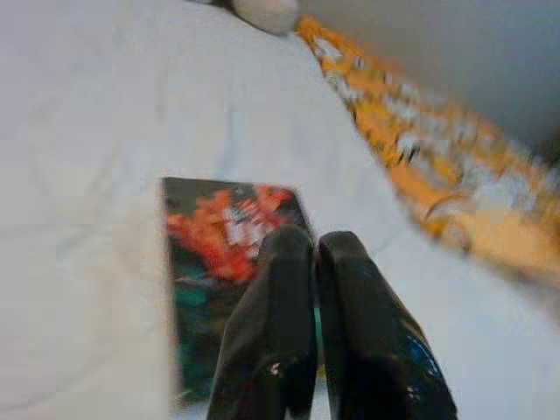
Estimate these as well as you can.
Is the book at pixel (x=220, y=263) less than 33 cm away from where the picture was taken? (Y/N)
Y
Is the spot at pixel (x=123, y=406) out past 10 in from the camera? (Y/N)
N
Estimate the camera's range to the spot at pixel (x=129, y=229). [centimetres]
26.1 cm
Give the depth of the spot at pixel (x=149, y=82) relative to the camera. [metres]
0.424 m
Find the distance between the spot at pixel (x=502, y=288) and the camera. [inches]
16.0 in
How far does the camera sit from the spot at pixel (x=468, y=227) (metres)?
0.466 m
